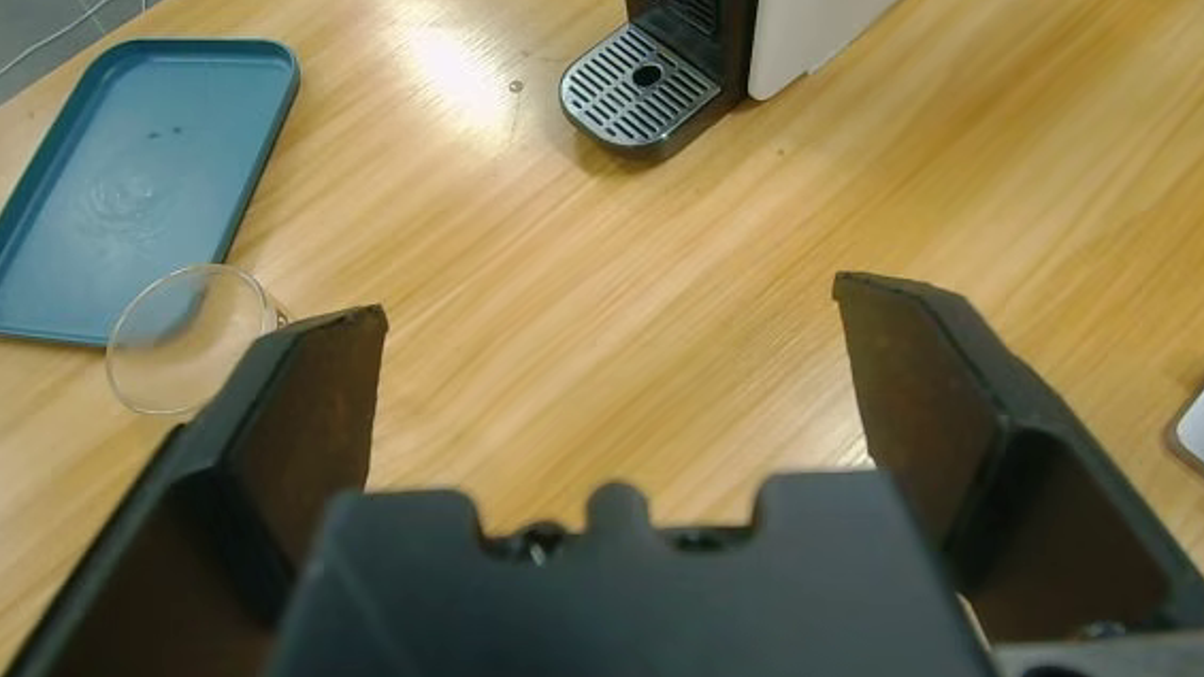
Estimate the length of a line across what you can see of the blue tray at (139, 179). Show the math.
True span ~ 23.6 cm
Edge pixels: (54, 338), (219, 40)
Apparent span = sqrt((219 - 54)**2 + (338 - 40)**2) = 341 px
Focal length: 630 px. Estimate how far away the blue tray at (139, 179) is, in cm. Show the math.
Distance from the camera = focal length * true span / apparent span = 630 * 23.6 / 341 = 43.6 cm
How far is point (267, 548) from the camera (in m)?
0.084
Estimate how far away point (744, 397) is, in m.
0.326
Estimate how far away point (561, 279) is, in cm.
36.3
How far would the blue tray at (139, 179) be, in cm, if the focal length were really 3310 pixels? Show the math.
Distance from the camera = focal length * true span / apparent span = 3310 * 23.6 / 341 = 229.1 cm
